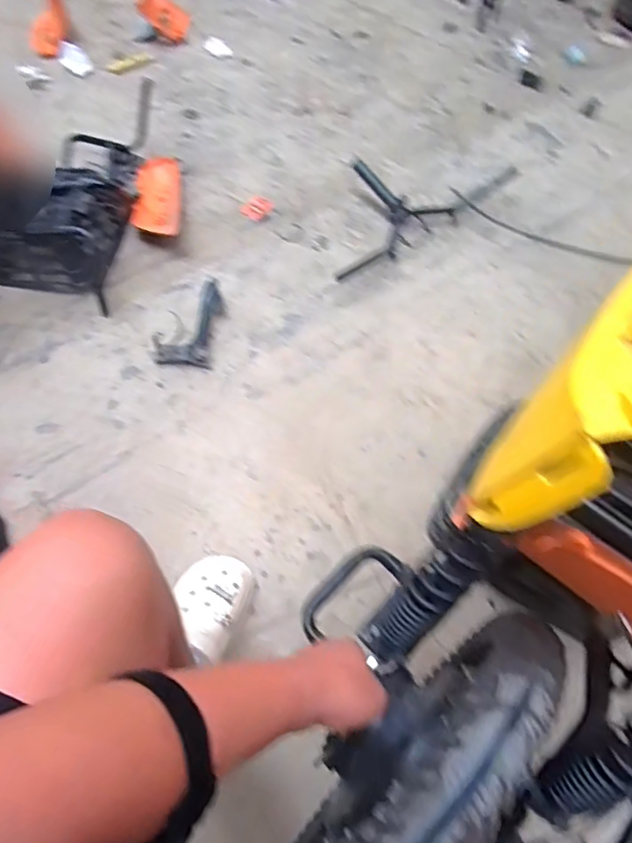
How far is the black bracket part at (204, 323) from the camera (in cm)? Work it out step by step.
Edges: (210, 278), (186, 365)
Physical size ≈ 18.9 cm
Apparent size = √((210 − 186)² + (365 − 278)²) = 90 px
Focal length ≈ 550 px
Depth = focal length × physical size ÷ apparent size = 550 × 18.9 ÷ 90 = 115.5 cm
